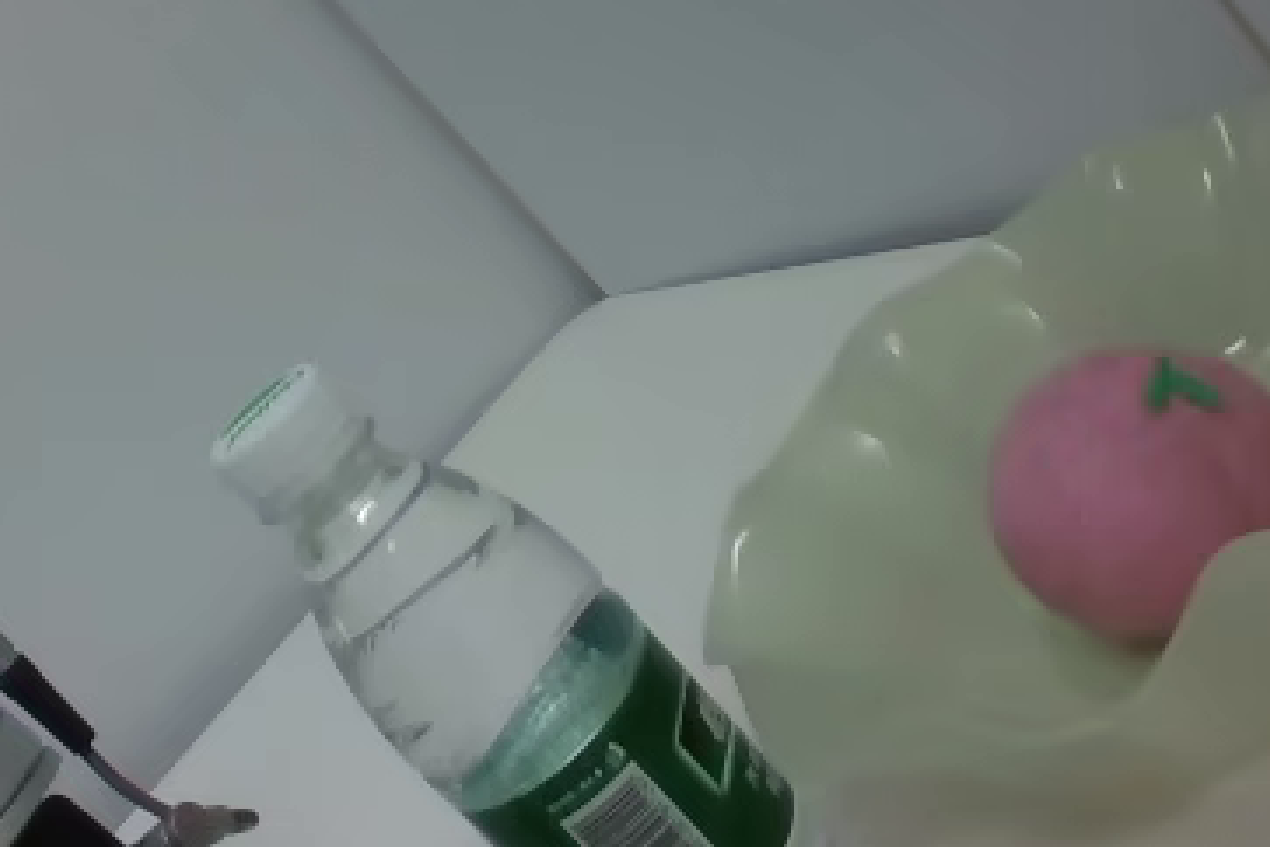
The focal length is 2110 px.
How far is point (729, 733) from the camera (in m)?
0.476
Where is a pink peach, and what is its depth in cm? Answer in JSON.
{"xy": [1149, 484], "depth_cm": 44.8}
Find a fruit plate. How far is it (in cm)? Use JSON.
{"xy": [904, 621], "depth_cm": 52.5}
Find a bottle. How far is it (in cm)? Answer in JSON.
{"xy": [572, 761], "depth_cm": 45.2}
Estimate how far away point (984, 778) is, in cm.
49.0
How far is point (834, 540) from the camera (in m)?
0.540
